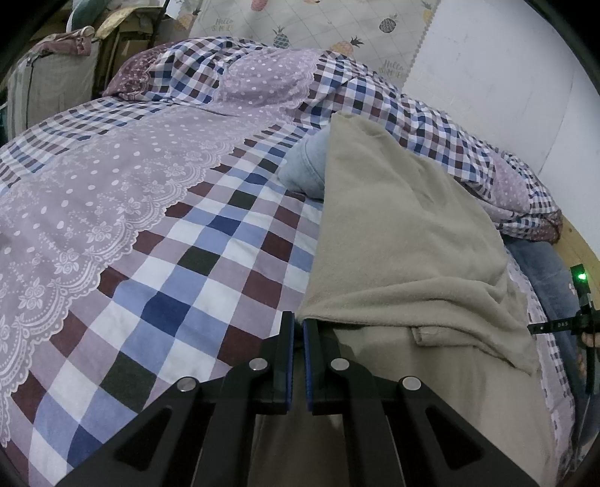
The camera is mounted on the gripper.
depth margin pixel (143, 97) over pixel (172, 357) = 28.2 cm
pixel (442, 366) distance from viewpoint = 9.8 cm
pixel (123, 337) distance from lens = 9.1 cm
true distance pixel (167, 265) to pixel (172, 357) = 6.5 cm
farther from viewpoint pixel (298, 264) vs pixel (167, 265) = pixel (298, 264)
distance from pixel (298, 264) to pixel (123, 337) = 13.4 cm
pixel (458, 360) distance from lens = 10.2 cm
